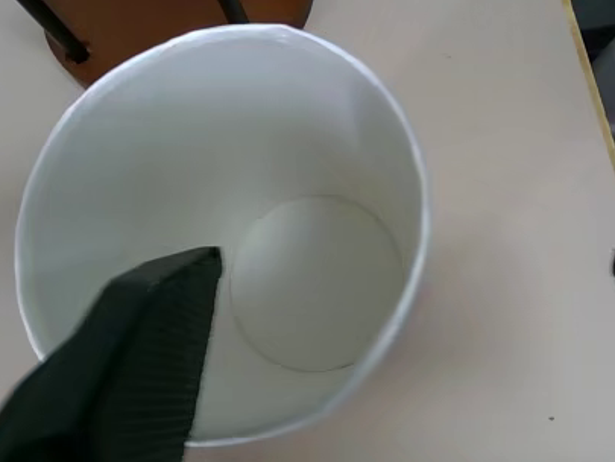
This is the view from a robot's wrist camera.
Query: Not the pixel distance, the real one: how far is the spot at pixel x=254, y=126 from the spot at pixel x=535, y=383? (Unit: inches) Just the number.
Result: 4.3
Query: Can you tell me which is farther away, the spot at pixel x=50, y=90 or the spot at pixel x=535, y=383?
Result: spot at pixel x=50, y=90
Query: Please determine how far apart the spot at pixel x=105, y=175 and the spot at pixel x=114, y=132 are. (Unit: inches) Just the number.
Result: 0.3
Query: What depth does the camera see the spot at pixel x=114, y=132 at? (Unit: inches) Just the number.
Result: 4.7
